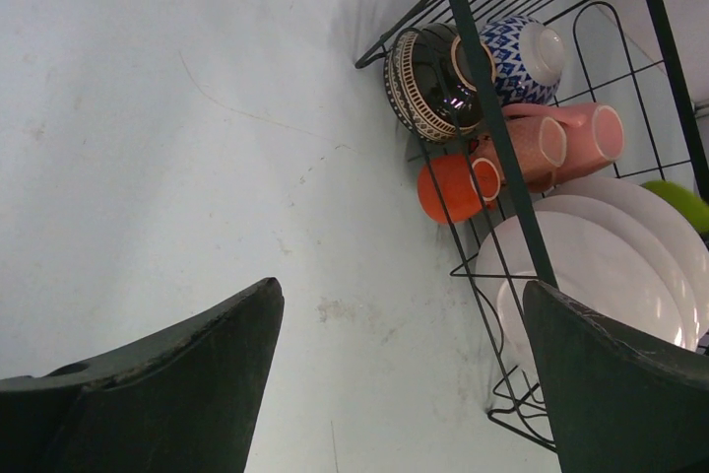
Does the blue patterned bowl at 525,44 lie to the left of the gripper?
No

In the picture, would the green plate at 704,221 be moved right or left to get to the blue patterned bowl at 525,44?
Left

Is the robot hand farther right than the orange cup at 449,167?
No

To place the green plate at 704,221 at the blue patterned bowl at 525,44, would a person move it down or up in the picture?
Up

